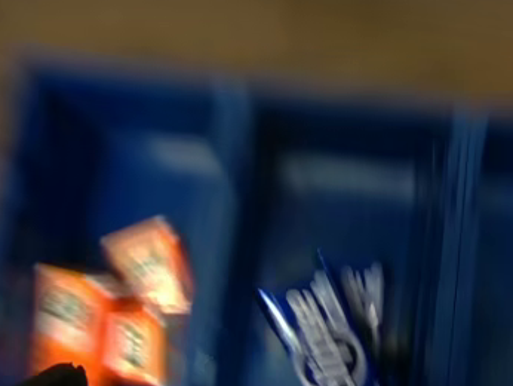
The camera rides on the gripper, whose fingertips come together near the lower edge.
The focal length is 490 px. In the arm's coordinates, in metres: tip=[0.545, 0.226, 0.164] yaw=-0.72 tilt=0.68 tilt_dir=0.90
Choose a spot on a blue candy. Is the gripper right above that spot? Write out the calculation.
Blue candy: at (331, 342)
Going straight down, the gripper lands at: (333, 336)
Error right in the picture ≈ -0.001 m
Error up in the picture ≈ -0.002 m
Picture right, in the arm's axes = (cos(yaw), sin(yaw)) = (cos(-0.72), sin(-0.72)) = (0.752, -0.659)
Picture up, in the arm's axes = (-sin(yaw), cos(yaw)) = (0.659, 0.752)
Move = error right × picture right + error up × picture up = -0.001 × (0.752, -0.659) + (-0.002) × (0.659, 0.752) = (-0.002, -0.001) m
Target = tip + move = (0.545, 0.226) + (-0.002, -0.001) = (0.543, 0.225) m
Distance to move = √((-0.002)² + (-0.001)²) = 0.002 m
Lined up (within 0.02 m)? 0.002 < 0.02, so yes
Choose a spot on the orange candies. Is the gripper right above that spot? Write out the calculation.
Orange candies: at (110, 312)
Going straight down, the gripper lands at: (333, 336)
Error right in the picture ≈ -0.109 m
Error up in the picture ≈ 0.007 m
Picture right, in the arm's axes = (cos(yaw), sin(yaw)) = (cos(-0.72), sin(-0.72)) = (0.752, -0.659)
Picture up, in the arm's axes = (-sin(yaw), cos(yaw)) = (0.659, 0.752)
Move = error right × picture right + error up × picture up = -0.109 × (0.752, -0.659) + 0.007 × (0.659, 0.752) = (-0.077, 0.077) m
Target = tip + move = (0.545, 0.226) + (-0.077, 0.077) = (0.468, 0.303) m
Distance to move = √((-0.077)² + 0.077²) = 0.109 m
Lined up (within 0.02 m)? 0.109 ≥ 0.02, so no
